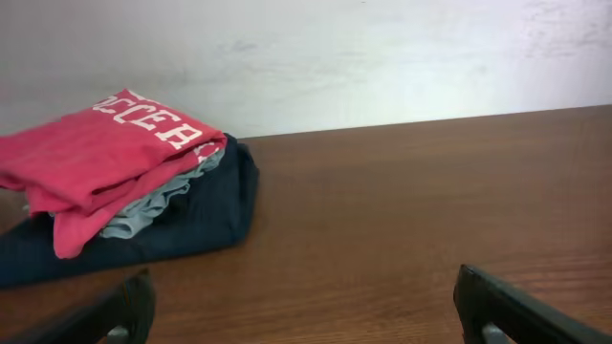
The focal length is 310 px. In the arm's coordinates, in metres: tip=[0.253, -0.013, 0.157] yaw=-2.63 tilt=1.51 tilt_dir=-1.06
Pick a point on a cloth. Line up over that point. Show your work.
Cloth: at (86, 162)
Where the gripper would land: below the image
Error right in the image ≈ -0.217 m
Error up in the image ≈ 0.198 m
Image right, in the arm's axes = (cos(yaw), sin(yaw)) = (cos(-2.63), sin(-2.63)) = (-0.872, -0.490)
Image up, in the arm's axes = (-sin(yaw), cos(yaw)) = (0.490, -0.872)
Move = error right × image right + error up × image up = -0.217 × (-0.872, -0.490) + 0.198 × (0.490, -0.872) = (0.286, -0.066) m
New position = tip + move = (0.253, -0.013) + (0.286, -0.066) = (0.539, -0.079) m
Length of the move = √(0.286² + (-0.066)²) = 0.294 m
Lined up before the move (within 0.02 m)? 0.294 ≥ 0.02, so no
